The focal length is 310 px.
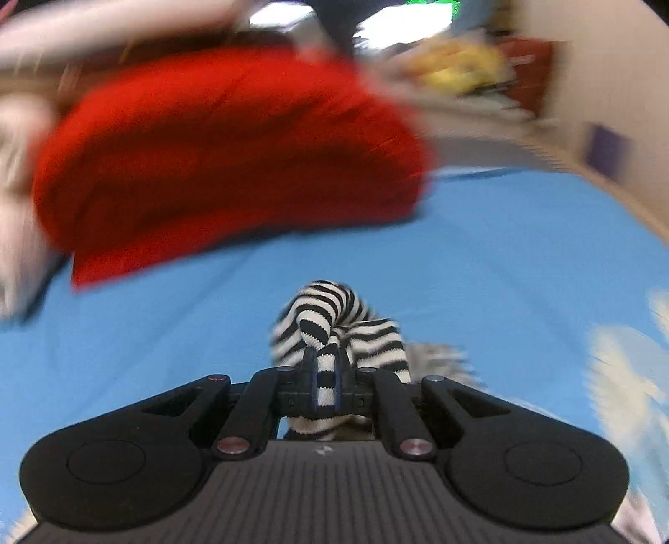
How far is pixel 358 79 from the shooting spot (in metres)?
0.335

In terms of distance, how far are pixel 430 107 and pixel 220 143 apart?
84.0cm

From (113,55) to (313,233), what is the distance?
40.4 centimetres

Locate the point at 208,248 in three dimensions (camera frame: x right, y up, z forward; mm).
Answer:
(-169, 45, 423)

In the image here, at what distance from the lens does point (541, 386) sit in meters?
0.259

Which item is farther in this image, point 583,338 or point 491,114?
point 491,114

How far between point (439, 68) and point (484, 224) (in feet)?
2.623

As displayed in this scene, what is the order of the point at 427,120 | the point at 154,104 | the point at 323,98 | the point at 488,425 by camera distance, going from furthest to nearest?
the point at 427,120 > the point at 323,98 > the point at 154,104 > the point at 488,425

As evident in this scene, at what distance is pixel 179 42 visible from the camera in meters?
0.285

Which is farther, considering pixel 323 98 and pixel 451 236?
pixel 451 236

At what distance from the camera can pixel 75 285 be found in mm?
353

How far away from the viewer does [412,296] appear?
0.363 meters

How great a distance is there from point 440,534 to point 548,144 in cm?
143.3

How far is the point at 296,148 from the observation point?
1.056 feet

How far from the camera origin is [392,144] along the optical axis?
0.355 meters

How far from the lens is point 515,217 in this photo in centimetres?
51.7

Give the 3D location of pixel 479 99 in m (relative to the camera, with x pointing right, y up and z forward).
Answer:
(0.560, 0.666, 0.911)

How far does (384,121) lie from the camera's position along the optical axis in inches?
13.07

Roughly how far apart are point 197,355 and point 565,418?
0.385 meters

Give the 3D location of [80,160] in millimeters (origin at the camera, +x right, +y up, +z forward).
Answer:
(-258, 125, 233)

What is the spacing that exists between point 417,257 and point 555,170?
2.664 feet

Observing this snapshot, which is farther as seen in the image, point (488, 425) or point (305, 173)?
point (305, 173)

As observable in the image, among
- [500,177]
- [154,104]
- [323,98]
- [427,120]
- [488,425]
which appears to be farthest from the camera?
[427,120]
